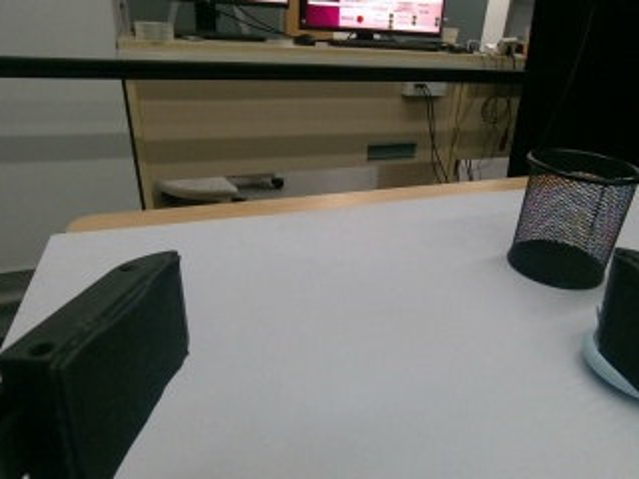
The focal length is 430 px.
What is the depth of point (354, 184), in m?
2.372
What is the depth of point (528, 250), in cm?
37.1
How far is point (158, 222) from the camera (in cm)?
48.7
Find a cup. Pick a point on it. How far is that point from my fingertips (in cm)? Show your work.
Where the fingertips would meet: at (383, 268), depth ≈ 11.4 cm
Cup: at (582, 182), depth ≈ 32.2 cm
Ahead = object depth - fingertip depth = 32.2 - 11.4 = 20.8 cm
Right of the fingertips ≈ 16.7 cm
Down from the fingertips ≈ -5.0 cm
Total distance = √(ahead² + right² + down²) = √(20.8² + 16.7² + (-5.0)²) = 27.1 cm
